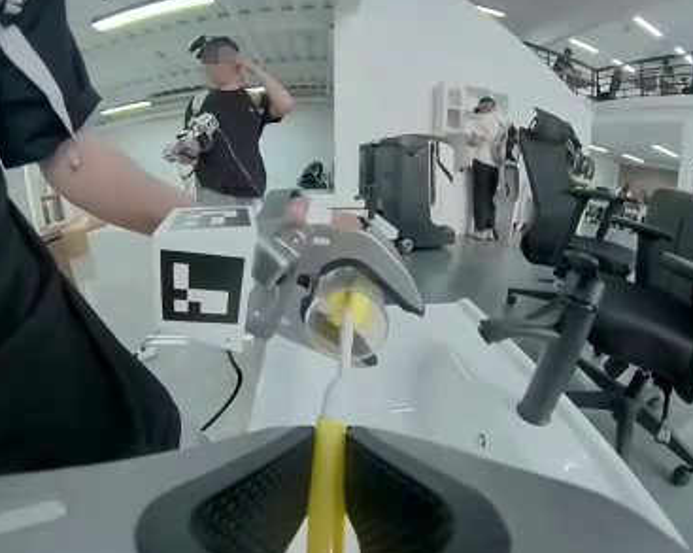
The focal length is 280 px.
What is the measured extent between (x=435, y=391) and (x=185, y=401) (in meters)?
1.368

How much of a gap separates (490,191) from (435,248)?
3.410 feet

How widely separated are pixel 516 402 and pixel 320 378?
0.260 metres

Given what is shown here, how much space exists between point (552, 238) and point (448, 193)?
1.391m

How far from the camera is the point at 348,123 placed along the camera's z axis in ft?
9.544

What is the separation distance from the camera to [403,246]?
2.534 m

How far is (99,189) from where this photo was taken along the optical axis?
0.737 feet

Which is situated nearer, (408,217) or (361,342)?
(361,342)

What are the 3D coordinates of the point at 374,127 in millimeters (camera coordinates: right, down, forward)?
(338, -1733, 3115)

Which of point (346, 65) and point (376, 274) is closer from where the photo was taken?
point (376, 274)

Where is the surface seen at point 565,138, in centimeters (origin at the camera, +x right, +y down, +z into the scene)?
(123.3, -78.0, 131.1)

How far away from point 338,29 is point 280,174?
2.159 m

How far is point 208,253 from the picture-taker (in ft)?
0.511

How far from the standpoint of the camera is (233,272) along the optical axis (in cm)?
16.6

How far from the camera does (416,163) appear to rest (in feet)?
7.727

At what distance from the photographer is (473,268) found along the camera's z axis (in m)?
2.359

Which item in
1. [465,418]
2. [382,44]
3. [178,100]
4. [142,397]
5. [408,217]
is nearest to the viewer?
[142,397]

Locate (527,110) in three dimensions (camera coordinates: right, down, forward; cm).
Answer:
(248.6, -227.8, 326.5)

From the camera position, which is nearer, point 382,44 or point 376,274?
point 376,274

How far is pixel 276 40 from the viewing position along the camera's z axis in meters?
3.042

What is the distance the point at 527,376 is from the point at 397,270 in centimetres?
30.2

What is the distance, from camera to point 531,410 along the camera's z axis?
284mm

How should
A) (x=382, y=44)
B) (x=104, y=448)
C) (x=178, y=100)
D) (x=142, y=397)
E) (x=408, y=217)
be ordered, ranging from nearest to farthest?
(x=104, y=448) < (x=142, y=397) < (x=408, y=217) < (x=382, y=44) < (x=178, y=100)
